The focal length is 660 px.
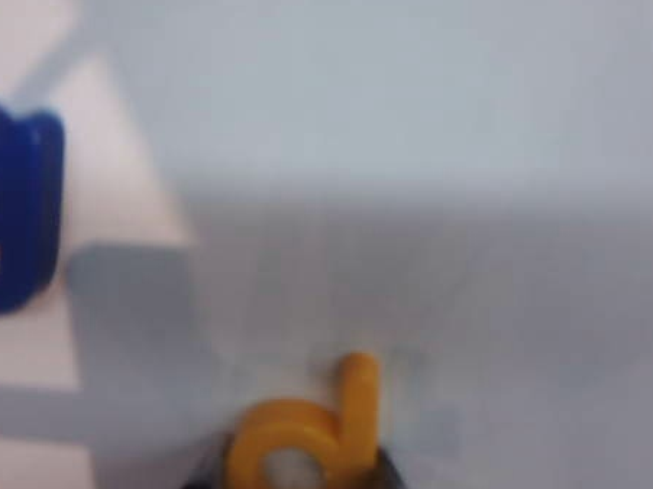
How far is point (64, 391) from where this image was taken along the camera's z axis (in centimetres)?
10.5

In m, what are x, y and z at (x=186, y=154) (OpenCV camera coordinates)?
(-0.018, -0.012, 0.086)

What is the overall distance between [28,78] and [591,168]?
7.2cm

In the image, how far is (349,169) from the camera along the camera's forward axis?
0.275ft

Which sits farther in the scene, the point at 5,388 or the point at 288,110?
the point at 5,388

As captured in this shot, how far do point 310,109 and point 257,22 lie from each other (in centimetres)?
1.2

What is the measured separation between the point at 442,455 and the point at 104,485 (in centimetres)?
5.5

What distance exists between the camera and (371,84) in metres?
0.079

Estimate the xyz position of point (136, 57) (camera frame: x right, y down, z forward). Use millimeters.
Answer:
(-24, -23, 82)

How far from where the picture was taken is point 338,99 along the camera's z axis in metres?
0.081

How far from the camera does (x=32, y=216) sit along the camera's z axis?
0.089 meters

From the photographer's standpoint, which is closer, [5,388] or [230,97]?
[230,97]

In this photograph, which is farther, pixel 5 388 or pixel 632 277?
pixel 5 388

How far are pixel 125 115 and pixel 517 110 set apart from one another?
5.0cm

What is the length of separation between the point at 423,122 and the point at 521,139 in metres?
0.012

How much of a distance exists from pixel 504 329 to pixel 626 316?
16 millimetres

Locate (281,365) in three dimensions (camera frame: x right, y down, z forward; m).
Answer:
(-0.006, 0.017, 0.097)

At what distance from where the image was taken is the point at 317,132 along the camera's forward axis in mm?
83

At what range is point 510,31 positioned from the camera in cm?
7.4

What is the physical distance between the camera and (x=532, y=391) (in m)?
0.092

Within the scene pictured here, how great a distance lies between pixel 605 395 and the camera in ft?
0.299
